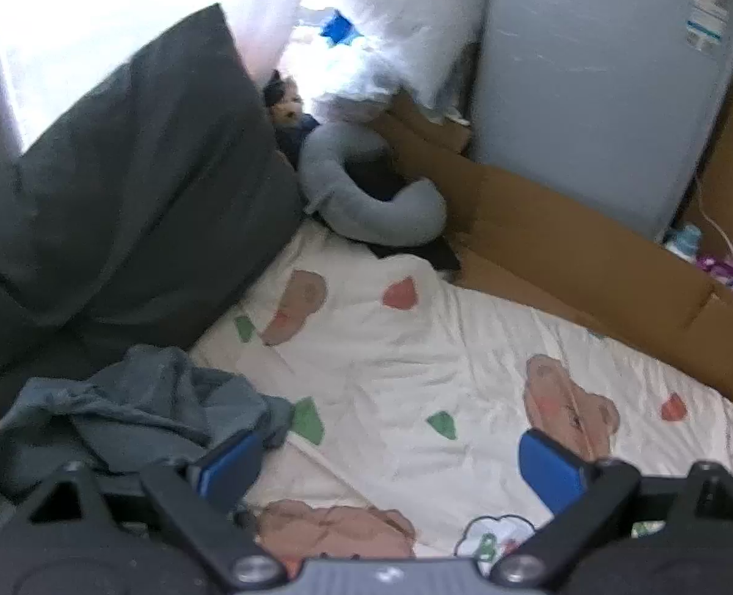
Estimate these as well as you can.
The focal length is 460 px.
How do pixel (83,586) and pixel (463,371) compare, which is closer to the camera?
pixel (83,586)
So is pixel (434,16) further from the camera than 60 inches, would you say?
no
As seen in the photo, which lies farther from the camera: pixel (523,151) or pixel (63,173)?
pixel (523,151)
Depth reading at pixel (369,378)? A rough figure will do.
27 inches
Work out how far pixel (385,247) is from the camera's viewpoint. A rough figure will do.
33 inches
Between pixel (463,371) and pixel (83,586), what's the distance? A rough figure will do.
28 inches
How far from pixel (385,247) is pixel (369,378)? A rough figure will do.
10 inches
